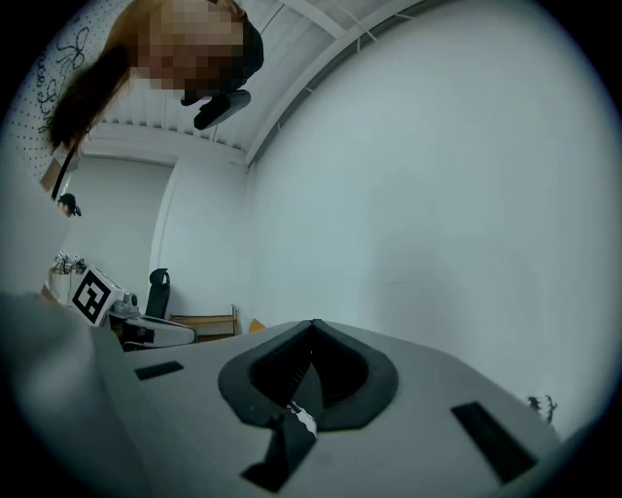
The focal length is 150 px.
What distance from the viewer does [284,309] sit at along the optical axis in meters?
0.92

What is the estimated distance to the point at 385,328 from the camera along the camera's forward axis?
43.0 cm

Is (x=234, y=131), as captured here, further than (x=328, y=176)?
Yes

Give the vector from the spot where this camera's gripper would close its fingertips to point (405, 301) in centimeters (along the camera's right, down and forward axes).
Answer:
(29.4, 10.7, 29.0)

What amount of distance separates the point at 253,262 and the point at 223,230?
0.59 metres

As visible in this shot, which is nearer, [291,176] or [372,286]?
[372,286]

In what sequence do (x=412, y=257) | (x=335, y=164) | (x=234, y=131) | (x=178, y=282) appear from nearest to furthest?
(x=412, y=257)
(x=335, y=164)
(x=178, y=282)
(x=234, y=131)

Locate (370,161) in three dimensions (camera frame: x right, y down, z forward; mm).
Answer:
(242, -364, 537)

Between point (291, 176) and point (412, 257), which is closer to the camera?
point (412, 257)

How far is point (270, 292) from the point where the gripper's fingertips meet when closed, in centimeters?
105.7

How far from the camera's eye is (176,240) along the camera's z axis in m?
1.23

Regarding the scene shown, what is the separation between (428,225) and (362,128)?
0.56m

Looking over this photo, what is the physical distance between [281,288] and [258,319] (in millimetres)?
550

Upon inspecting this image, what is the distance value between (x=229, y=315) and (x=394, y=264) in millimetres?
1695

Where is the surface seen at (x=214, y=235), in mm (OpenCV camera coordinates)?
(-1124, -154, 1498)

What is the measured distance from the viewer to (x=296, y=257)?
2.838ft

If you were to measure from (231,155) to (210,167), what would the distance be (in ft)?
1.19

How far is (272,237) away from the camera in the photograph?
1138 mm

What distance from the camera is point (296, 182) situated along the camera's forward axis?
958 mm

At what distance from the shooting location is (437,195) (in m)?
0.35

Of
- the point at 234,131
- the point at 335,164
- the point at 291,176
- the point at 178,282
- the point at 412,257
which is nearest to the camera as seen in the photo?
the point at 412,257

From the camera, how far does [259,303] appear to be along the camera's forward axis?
121.7 cm

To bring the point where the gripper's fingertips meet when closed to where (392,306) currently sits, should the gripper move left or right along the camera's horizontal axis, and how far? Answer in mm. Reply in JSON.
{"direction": "right", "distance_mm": 265}

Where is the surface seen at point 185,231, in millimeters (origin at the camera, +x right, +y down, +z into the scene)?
(-1382, -199, 1296)

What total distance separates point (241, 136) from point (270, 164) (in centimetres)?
77.2

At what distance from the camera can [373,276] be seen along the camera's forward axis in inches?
19.45

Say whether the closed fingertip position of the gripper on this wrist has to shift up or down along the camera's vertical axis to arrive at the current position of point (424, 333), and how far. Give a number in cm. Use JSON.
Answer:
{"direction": "down", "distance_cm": 19.2}
